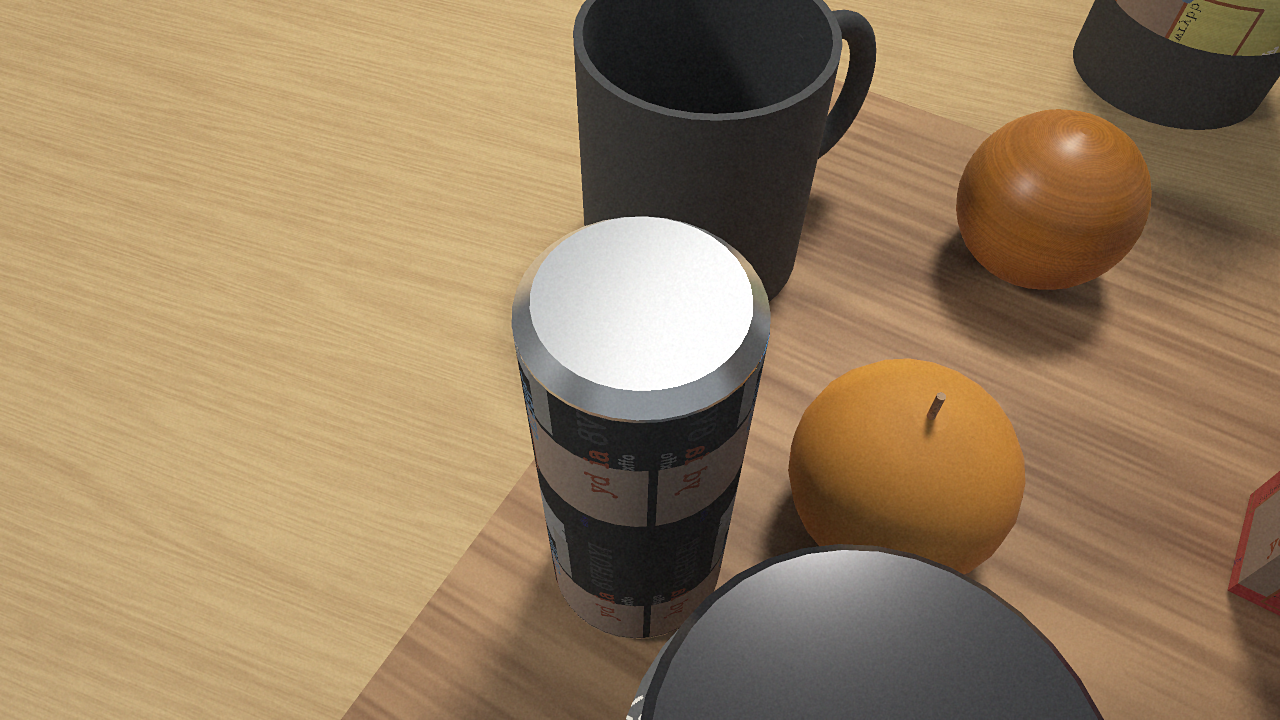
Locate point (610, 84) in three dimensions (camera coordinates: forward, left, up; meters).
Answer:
(0.275, 0.009, 0.084)

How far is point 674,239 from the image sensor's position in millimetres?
191

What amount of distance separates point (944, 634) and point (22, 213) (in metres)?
0.399

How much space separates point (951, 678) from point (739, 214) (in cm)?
18.3

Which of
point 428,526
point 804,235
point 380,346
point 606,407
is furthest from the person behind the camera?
point 804,235

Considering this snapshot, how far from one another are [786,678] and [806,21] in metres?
0.235

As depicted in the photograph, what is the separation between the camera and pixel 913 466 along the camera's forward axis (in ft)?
0.799

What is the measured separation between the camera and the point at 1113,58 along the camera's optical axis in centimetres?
41.4

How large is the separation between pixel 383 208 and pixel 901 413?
23.7 cm

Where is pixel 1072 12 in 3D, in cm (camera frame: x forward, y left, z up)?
(46.8, -22.4, 18.0)

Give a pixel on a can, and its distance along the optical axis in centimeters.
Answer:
[639, 411], 17.0 centimeters

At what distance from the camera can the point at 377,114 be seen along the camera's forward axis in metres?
0.417

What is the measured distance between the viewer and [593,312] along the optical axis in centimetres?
18.0

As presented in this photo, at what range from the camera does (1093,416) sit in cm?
32.5

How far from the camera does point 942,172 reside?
1.303 ft

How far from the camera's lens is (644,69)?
0.344 m

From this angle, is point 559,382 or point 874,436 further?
point 874,436

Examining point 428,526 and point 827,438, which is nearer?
point 827,438
